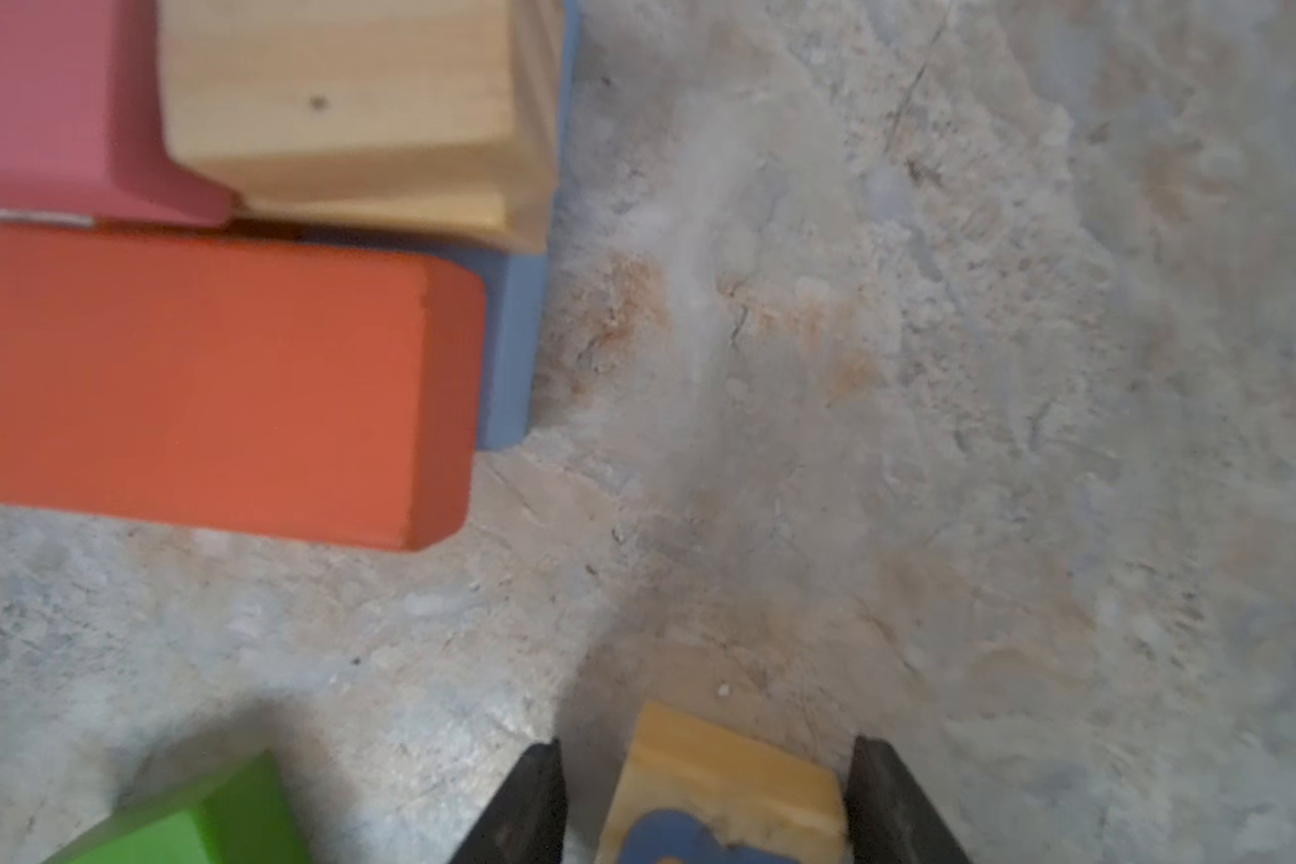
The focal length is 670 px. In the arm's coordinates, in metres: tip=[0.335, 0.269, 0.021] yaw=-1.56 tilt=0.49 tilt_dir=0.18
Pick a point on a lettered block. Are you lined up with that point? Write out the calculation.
Lettered block: at (727, 827)
Going straight down, the gripper lands at: (695, 785)
Gap right in the image ≈ 0.005 m
Gap up in the image ≈ 0.002 m
Image right, in the arm's axes = (cos(yaw), sin(yaw)) = (cos(-1.56), sin(-1.56)) = (0.011, -1.000)
Image up, in the arm's axes = (-sin(yaw), cos(yaw)) = (1.000, 0.011)
Move = gap right × image right + gap up × image up = 0.005 × (0.011, -1.000) + 0.002 × (1.000, 0.011) = (0.002, -0.005) m
Target = tip + move = (0.335, 0.269) + (0.002, -0.005) = (0.337, 0.264) m
Length of the move = √(0.002² + (-0.005)²) = 0.005 m
Lined up (within 0.02 m)? 0.005 < 0.02, so yes
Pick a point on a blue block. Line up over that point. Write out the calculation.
Blue block: at (515, 273)
Going straight down, the gripper lands at: (695, 785)
Gap right in the image ≈ -0.022 m
Gap up in the image ≈ 0.065 m
Image right, in the arm's axes = (cos(yaw), sin(yaw)) = (cos(-1.56), sin(-1.56)) = (0.011, -1.000)
Image up, in the arm's axes = (-sin(yaw), cos(yaw)) = (1.000, 0.011)
Move = gap right × image right + gap up × image up = -0.022 × (0.011, -1.000) + 0.065 × (1.000, 0.011) = (0.065, 0.023) m
Target = tip + move = (0.335, 0.269) + (0.065, 0.023) = (0.400, 0.292) m
Length of the move = √(0.065² + 0.023²) = 0.069 m
Already lined up (within 0.02 m)? 0.069 ≥ 0.02, so no
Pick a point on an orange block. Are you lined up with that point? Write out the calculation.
Orange block: at (245, 385)
Going straight down, the gripper lands at: (695, 785)
Gap right in the image ≈ -0.044 m
Gap up in the image ≈ 0.051 m
Image right, in the arm's axes = (cos(yaw), sin(yaw)) = (cos(-1.56), sin(-1.56)) = (0.011, -1.000)
Image up, in the arm's axes = (-sin(yaw), cos(yaw)) = (1.000, 0.011)
Move = gap right × image right + gap up × image up = -0.044 × (0.011, -1.000) + 0.051 × (1.000, 0.011) = (0.051, 0.045) m
Target = tip + move = (0.335, 0.269) + (0.051, 0.045) = (0.386, 0.314) m
Length of the move = √(0.051² + 0.045²) = 0.068 m
Lined up (within 0.02 m)? 0.068 ≥ 0.02, so no
